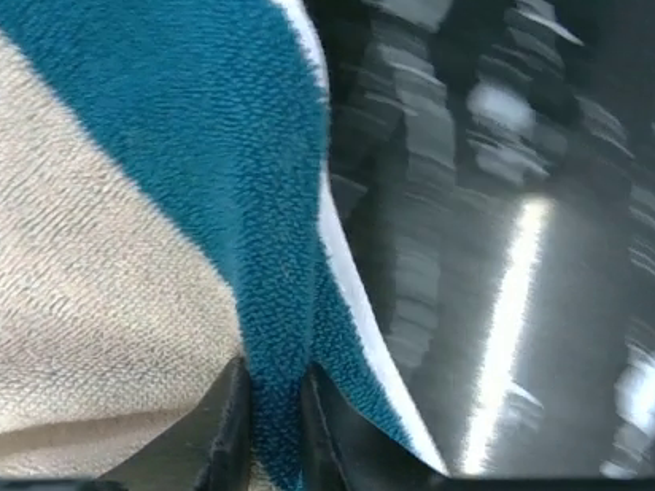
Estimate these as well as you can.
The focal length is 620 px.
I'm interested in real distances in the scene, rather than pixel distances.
Query: What's the distance between pixel 15,38 and pixel 468,202?
Result: Roughly 10.1 cm
Query: Can you tell me whether pixel 15,38 or pixel 527,402 is closer to the camera?
Result: Pixel 15,38
Query: Pixel 167,380 is how far from pixel 492,129?
Result: Roughly 9.2 cm
Query: depth from camera for pixel 636,172
Result: Roughly 15.0 cm
Query: If I drew a straight line from pixel 527,402 to pixel 134,32, how long would it be?
Result: Roughly 12.7 cm
Query: What is the distance between the camera and pixel 468,202?
Result: Roughly 14.6 cm
Query: How far is pixel 492,129 from where the picture was taken?
Result: Roughly 14.3 cm
Query: From the camera, how far is pixel 134,32?
Result: Roughly 12.1 cm
